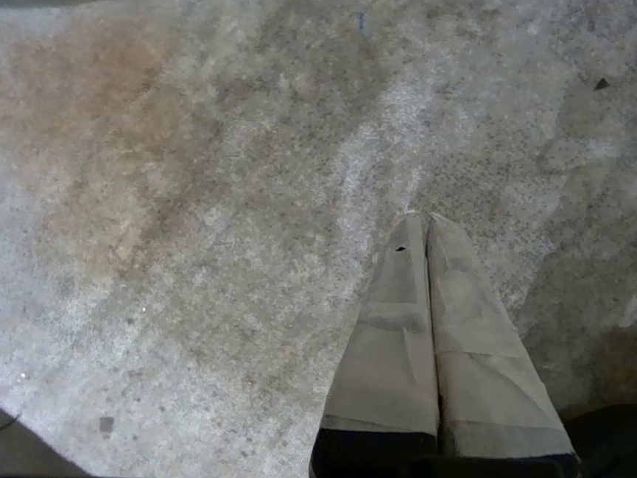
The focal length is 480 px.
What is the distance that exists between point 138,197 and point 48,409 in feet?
0.945

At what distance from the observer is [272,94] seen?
513 millimetres

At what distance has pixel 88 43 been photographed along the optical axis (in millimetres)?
539

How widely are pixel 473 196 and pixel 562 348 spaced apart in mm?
197

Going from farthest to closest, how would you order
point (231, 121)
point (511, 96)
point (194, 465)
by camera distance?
1. point (194, 465)
2. point (231, 121)
3. point (511, 96)

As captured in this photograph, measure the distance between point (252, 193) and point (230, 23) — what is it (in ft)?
0.571

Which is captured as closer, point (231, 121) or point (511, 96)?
point (511, 96)

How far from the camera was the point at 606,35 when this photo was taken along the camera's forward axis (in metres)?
0.447

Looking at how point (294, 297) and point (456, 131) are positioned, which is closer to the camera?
point (456, 131)

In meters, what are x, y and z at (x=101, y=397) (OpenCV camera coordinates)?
(-0.256, 0.189, 0.596)

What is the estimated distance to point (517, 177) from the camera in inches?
18.92

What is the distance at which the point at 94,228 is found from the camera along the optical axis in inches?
22.33

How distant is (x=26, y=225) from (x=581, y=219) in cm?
61.2

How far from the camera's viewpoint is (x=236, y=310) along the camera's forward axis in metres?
0.552

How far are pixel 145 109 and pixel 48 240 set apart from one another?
19.0 cm

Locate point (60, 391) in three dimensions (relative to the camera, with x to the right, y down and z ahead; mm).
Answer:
(-307, 183, 606)

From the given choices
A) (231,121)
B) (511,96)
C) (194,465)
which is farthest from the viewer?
(194,465)

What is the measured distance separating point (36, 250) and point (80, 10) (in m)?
0.266

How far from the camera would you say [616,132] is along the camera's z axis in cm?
45.7

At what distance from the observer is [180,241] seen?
0.552 meters

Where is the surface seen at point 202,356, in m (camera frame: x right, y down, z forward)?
(-0.132, 0.136, 0.566)

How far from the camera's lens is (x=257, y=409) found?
56.5cm

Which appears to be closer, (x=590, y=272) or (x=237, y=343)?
(x=590, y=272)
